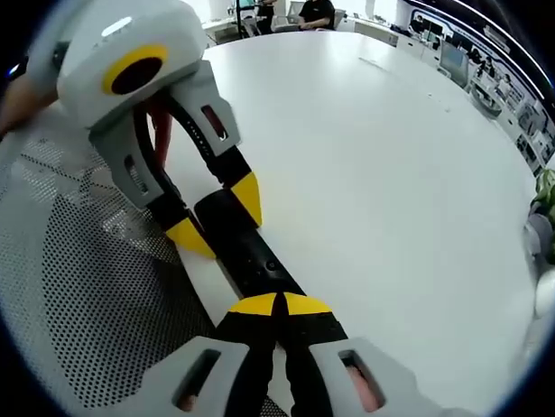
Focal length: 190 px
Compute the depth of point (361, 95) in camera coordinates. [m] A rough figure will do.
Maybe 0.29 m.
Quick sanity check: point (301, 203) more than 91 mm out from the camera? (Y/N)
Y.
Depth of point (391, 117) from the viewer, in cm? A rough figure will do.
It's 26 cm away.
